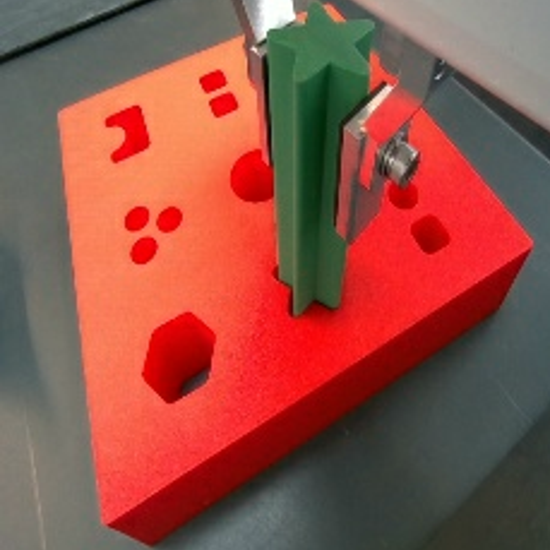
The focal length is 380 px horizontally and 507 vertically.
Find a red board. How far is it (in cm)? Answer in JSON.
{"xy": [176, 282], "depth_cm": 19.8}
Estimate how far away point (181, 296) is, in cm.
19.4
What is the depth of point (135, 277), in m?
0.201
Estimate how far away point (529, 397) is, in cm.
21.0
